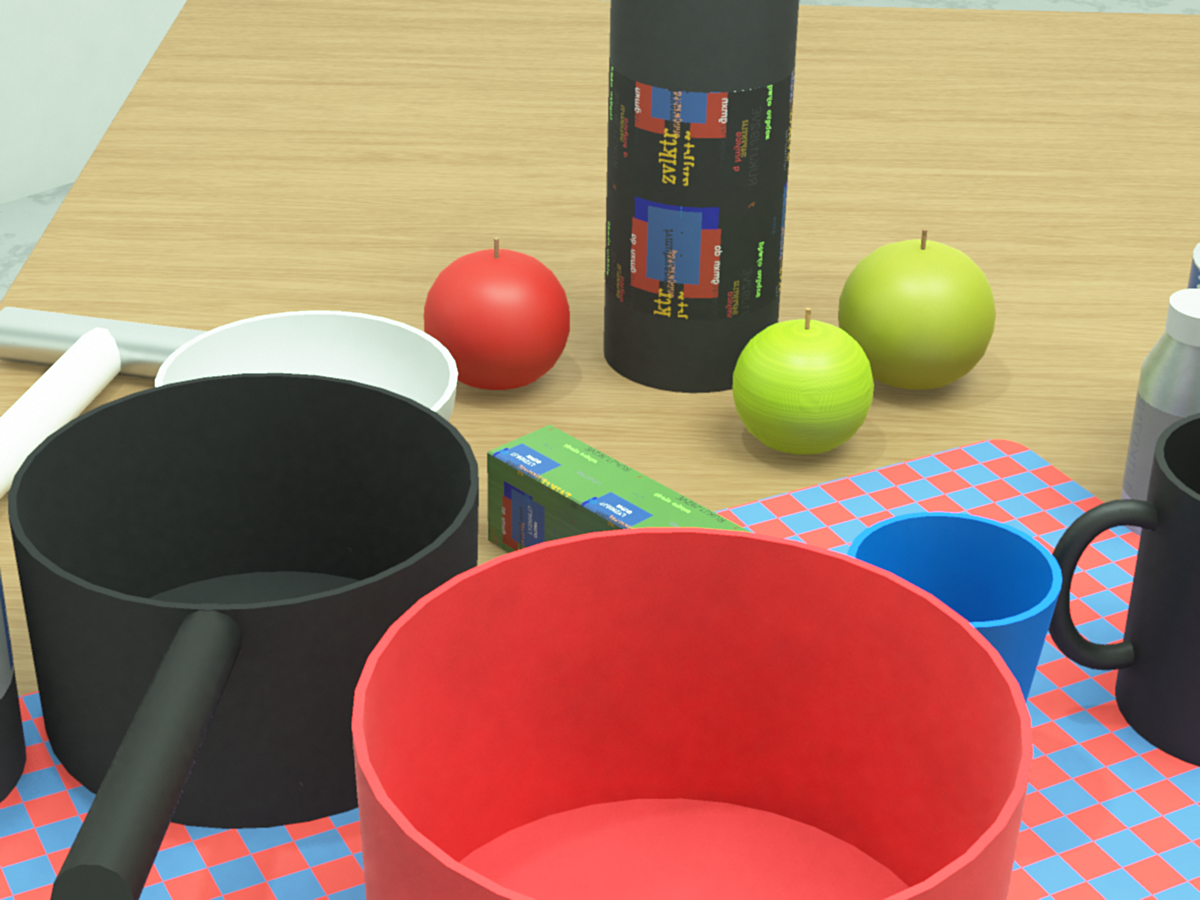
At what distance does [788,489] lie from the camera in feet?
3.182

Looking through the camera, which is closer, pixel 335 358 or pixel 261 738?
pixel 261 738

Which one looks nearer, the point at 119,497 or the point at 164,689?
the point at 164,689

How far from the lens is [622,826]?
2.477ft

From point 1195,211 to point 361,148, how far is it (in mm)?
504

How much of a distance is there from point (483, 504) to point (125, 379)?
21.4 cm

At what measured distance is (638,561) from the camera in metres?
0.721

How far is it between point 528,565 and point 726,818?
12.7 centimetres

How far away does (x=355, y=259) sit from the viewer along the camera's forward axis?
3.868 feet

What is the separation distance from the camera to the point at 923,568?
782 mm

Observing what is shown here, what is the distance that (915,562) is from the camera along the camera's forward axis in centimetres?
78.0

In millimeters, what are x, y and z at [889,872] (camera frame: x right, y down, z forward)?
(100, 146, 736)

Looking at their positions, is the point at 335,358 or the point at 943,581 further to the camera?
the point at 335,358

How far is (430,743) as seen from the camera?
2.300 ft

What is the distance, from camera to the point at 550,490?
0.879 m

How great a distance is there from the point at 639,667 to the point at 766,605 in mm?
51

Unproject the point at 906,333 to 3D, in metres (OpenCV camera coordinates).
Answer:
(0.146, -0.055, 1.014)
